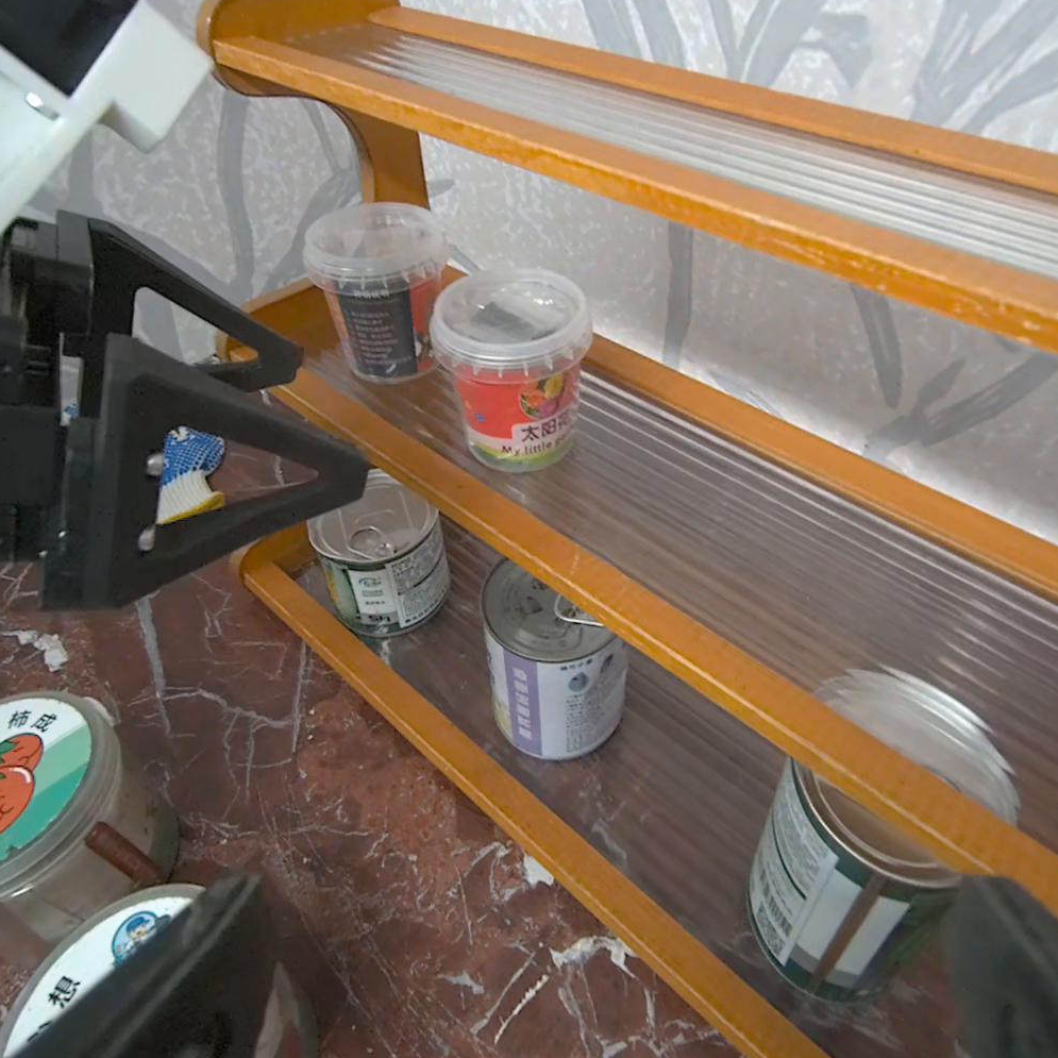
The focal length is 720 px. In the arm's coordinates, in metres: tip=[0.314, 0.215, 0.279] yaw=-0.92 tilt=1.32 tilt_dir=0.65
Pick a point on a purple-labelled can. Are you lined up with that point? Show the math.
Purple-labelled can: at (557, 656)
Where the gripper would land if it went straight down: below the image
Offset right in the image ≈ -0.026 m
Offset up in the image ≈ 0.167 m
Image right, in the arm's axes = (cos(yaw), sin(yaw)) = (cos(-0.92), sin(-0.92)) = (0.606, -0.796)
Image up, in the arm's axes = (-sin(yaw), cos(yaw)) = (0.796, 0.606)
Move = offset right * image right + offset up * image up = -0.026 * (0.606, -0.796) + 0.167 * (0.796, 0.606) = (0.117, 0.122) m
Goal = tip + move = (0.314, 0.215) + (0.117, 0.122) = (0.431, 0.337) m
Length of the move = sqrt(0.117^2 + 0.122^2) = 0.169 m
Lined up (within 0.02 m)? 0.169 >= 0.02, so no
